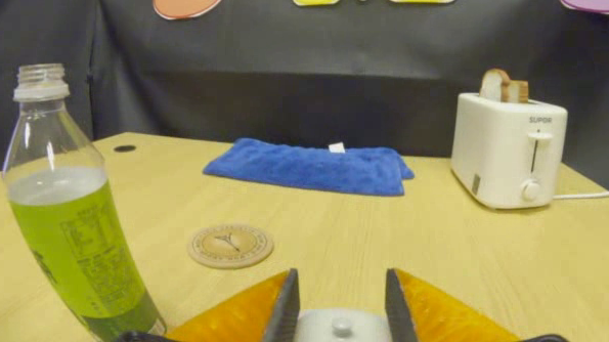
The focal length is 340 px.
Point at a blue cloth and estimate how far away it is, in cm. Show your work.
Position in the image: (307, 166)
Edges: (213, 160), (414, 174)
Size in the image = sqrt((414 - 213)^2 + (174 - 160)^2) = 201 px
Actual size: about 37.0 cm
Depth = focal length * actual size / size in the image = 340 * 37.0 / 201 = 62.6 cm
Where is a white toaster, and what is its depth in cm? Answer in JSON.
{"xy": [509, 150], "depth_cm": 41.5}
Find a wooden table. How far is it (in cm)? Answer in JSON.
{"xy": [594, 274], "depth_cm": 25.2}
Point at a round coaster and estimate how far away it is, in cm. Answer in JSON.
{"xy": [231, 246], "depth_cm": 32.3}
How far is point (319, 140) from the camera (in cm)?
77.7
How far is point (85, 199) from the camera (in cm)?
11.4
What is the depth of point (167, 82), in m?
0.876
